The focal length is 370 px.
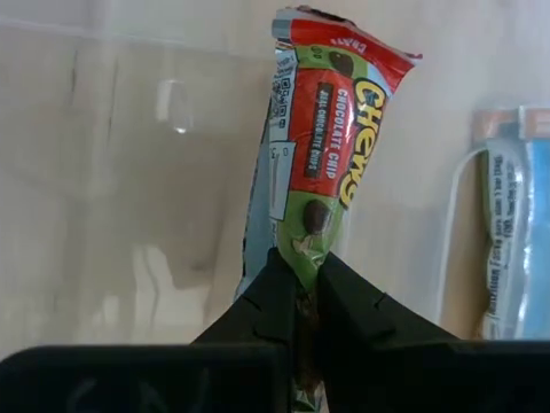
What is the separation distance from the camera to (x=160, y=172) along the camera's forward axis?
127 mm

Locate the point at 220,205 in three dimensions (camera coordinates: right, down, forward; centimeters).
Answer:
(-1.9, 0.0, 13.2)

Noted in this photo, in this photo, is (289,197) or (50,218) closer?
(289,197)

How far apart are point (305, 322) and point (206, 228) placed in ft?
0.189

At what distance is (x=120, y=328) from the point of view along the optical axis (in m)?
0.131

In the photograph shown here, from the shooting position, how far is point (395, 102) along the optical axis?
0.140 metres

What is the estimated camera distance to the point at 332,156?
3.38 inches

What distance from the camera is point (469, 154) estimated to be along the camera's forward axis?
14.8cm

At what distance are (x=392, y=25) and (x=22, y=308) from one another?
0.536ft

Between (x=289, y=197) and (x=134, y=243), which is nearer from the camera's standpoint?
(x=289, y=197)

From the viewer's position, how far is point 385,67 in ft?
0.295

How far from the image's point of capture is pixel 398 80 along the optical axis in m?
0.093

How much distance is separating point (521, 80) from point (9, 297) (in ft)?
0.676

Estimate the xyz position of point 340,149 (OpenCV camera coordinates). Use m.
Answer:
(0.015, -0.013, 0.086)

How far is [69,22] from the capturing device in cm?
11.7

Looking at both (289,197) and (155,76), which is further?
(155,76)

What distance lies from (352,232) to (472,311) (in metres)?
0.065

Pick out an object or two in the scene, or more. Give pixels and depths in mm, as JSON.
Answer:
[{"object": "green-and-red granola bar", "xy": [322, 138], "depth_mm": 85}]
